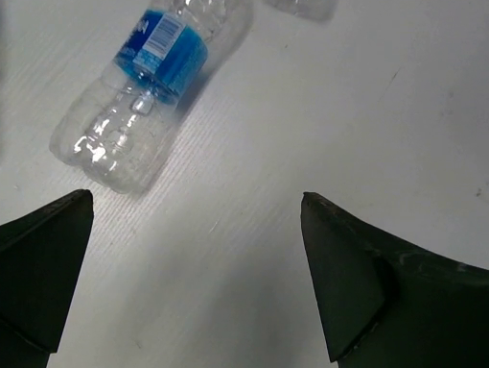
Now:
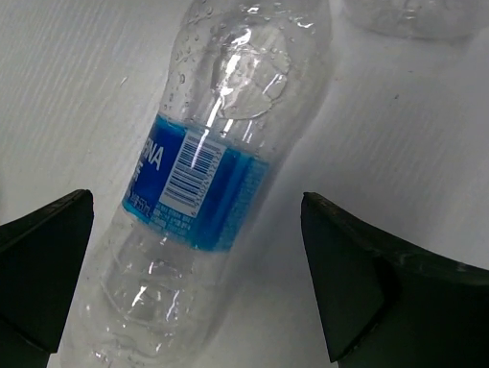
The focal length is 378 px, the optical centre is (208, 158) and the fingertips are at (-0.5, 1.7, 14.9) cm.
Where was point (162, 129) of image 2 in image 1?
[149, 14]
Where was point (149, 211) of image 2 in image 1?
[134, 54]
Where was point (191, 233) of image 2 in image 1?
[158, 69]
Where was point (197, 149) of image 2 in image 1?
[170, 22]
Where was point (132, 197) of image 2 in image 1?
[124, 50]
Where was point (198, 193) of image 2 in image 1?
[167, 46]
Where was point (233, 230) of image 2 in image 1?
[182, 81]
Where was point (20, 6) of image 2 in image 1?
out of view
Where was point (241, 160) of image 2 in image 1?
[193, 35]
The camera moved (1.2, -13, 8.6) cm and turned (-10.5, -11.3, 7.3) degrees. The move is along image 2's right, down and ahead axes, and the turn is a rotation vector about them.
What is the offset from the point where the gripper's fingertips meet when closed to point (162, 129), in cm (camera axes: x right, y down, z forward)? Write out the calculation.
Match in image 1: (149, 14)
Lens distortion: small
Corrected for the turn = (149, 14) rotated by (10.5, 11.3, -7.3) degrees = (198, -64)
Disparity in y = -64 - 129 = -193 px
Pixels from centre = -64 - 158 = -222 px
Depth = (focal length * move down - pixels from centre * move ahead) / disparity = (378 * (-13) - (-222) * 8.6) / (-193) = (-4914 - (-1909.2)) / (-193) = -3004.8 / (-193) = 15.6 cm
Right of the camera = (x - centre x) * depth / focal length = (162 - 208) * 15.6 / 378 = -1.9 cm
Down from the camera = (y - centre y) * depth / focal length = (129 - 158) * 15.6 / 378 = -1.2 cm
From the fingertips = (right, down, depth) - fingertips = (-1.9, -1.2, 15.6) - (-0.5, 1.7, 14.9) = (-1.4, -2.9, 0.7) cm
Would the fingertips close on that exact spot? no
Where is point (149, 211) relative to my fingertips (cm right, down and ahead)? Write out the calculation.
Match in image 1: (134, 54)
Lens distortion: small
Corrected for the turn = (134, 54) rotated by (10.5, 11.3, -7.3) degrees = (189, -16)
Disparity in y = -16 - 211 = -227 px
Pixels from centre = -16 - 158 = -174 px
Depth = (focal length * move down - pixels from centre * move ahead) / disparity = (378 * (-13) - (-174) * 8.6) / (-227) = (-4914 - (-1496.4)) / (-227) = -3417.6 / (-227) = 15.1 cm
Right of the camera = (x - centre x) * depth / focal length = (149 - 208) * 15.1 / 378 = -2.4 cm
Down from the camera = (y - centre y) * depth / focal length = (211 - 158) * 15.1 / 378 = 2.1 cm
From the fingertips = (right, down, depth) - fingertips = (-2.4, 2.1, 15.1) - (-0.5, 1.7, 14.9) = (-1.9, 0.4, 0.2) cm
Would the fingertips close on that exact spot? yes
